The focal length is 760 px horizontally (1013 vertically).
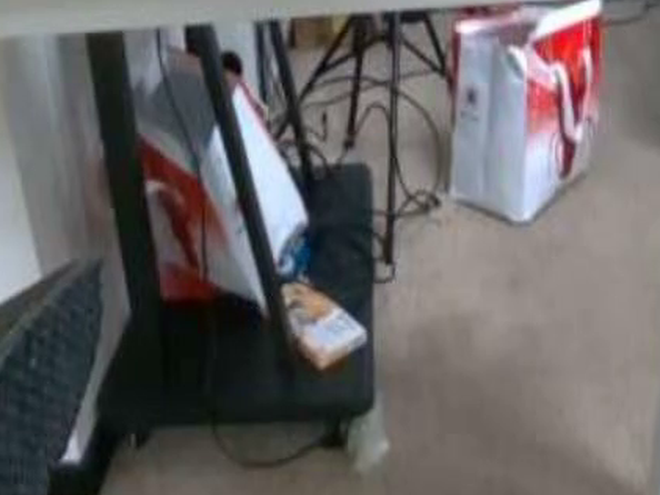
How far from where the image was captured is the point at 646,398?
120.7 centimetres

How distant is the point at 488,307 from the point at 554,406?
9.28 inches

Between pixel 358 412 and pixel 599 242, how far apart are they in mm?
680

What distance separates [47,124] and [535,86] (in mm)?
941

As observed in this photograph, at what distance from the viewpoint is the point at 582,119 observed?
5.544 feet

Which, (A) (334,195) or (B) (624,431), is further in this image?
(A) (334,195)

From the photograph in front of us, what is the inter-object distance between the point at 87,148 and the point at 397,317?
58.7 centimetres

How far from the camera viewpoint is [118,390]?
118.5 cm

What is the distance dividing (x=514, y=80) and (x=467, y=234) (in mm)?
256

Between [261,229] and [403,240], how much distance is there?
1.744 feet

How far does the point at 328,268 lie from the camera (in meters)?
1.367

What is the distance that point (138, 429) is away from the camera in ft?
3.820

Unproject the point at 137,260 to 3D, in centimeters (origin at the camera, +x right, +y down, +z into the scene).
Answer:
(-29.5, 1.6, 117.7)

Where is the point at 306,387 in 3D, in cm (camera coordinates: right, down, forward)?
(-3.5, 16.1, 116.0)

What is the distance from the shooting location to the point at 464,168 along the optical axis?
167.9cm

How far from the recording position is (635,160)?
5.888 feet

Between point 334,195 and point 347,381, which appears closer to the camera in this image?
point 347,381

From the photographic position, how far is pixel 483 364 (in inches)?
51.04

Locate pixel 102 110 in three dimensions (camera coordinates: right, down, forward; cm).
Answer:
(-31.7, -14.3, 107.5)

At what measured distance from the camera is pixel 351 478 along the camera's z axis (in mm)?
1146
